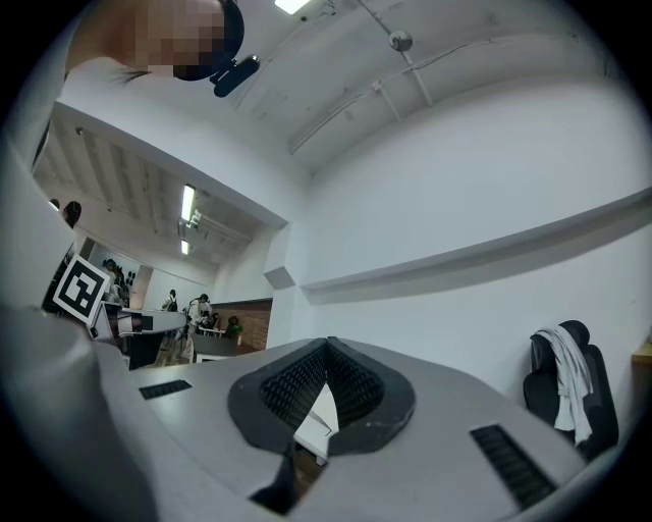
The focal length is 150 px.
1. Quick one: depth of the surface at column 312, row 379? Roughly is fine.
89mm.
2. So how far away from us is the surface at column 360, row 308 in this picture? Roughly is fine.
1043mm.
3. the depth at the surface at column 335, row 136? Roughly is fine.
1552mm.
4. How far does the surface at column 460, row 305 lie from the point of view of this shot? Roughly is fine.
633mm.
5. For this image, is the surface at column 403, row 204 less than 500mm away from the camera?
Nope.
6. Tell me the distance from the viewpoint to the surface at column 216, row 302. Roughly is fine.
3913mm.
